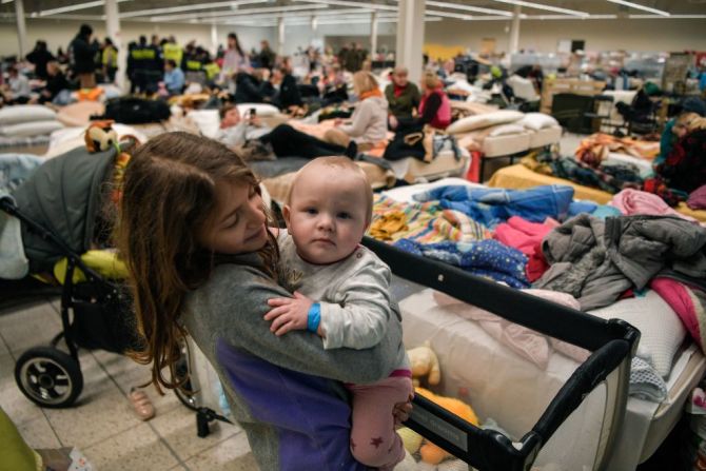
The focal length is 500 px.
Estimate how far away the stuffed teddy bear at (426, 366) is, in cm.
189.3
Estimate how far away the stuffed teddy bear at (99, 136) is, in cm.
253.3
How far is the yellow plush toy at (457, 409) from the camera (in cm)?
174.9
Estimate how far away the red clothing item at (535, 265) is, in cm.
240.2
